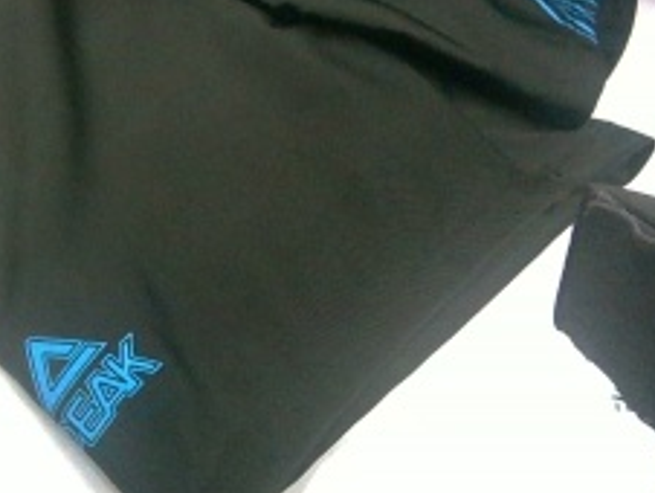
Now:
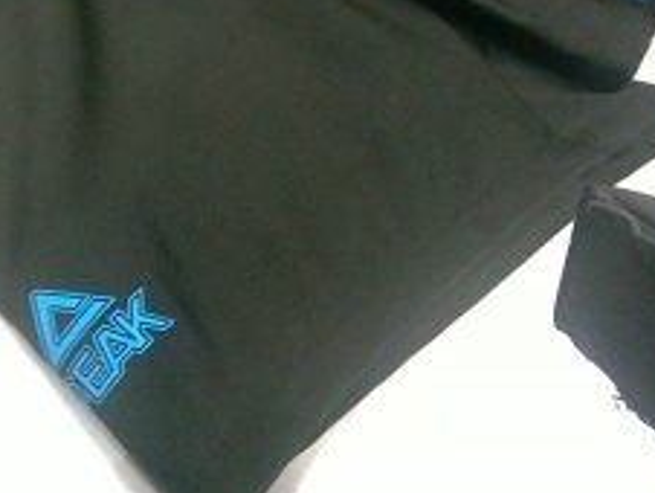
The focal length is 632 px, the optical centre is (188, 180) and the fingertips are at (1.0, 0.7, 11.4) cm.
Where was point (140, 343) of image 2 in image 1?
[131, 386]
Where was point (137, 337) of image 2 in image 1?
[128, 381]
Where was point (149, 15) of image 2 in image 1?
[133, 71]
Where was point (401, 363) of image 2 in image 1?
[385, 393]
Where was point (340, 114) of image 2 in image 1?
[317, 159]
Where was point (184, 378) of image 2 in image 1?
[173, 418]
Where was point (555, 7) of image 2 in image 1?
[514, 52]
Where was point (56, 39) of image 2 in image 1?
[45, 96]
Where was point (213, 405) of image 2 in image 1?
[203, 443]
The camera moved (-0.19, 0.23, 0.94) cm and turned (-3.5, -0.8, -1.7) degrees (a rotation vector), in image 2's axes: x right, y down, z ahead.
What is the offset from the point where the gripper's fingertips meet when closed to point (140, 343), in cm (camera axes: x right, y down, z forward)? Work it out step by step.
Match in image 1: (131, 386)
Lens distortion: small
Without the rotation = (131, 386) rotated by (3.5, 0.8, 1.7) degrees = (135, 342)
Parallax in x = 135 - 140 = -5 px, too small to triangulate
Depth by eye ~ 14.9 cm
Right of the camera = (x - centre x) * depth / focal length = (140 - 188) * 14.9 / 632 = -1.1 cm
Down from the camera = (y - centre y) * depth / focal length = (343 - 180) * 14.9 / 632 = 3.8 cm
From the fingertips = (right, down, depth) - fingertips = (-1.1, 3.8, 14.9) - (1.0, 0.7, 11.4) = (-2.1, 3.1, 3.5) cm
Would the fingertips close on that exact spot? no
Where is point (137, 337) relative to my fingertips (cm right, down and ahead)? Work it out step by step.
Match in image 1: (128, 381)
Lens distortion: small
Without the rotation = (128, 381) rotated by (3.5, 0.8, 1.7) degrees = (133, 337)
Parallax in x = 133 - 137 = -4 px, too small to triangulate
Depth by eye ~ 15.0 cm
Right of the camera = (x - centre x) * depth / focal length = (137 - 188) * 15.0 / 632 = -1.2 cm
Down from the camera = (y - centre y) * depth / focal length = (337 - 180) * 15.0 / 632 = 3.7 cm
From the fingertips = (right, down, depth) - fingertips = (-1.2, 3.7, 15.0) - (1.0, 0.7, 11.4) = (-2.2, 3.0, 3.6) cm
Would the fingertips close on that exact spot? no
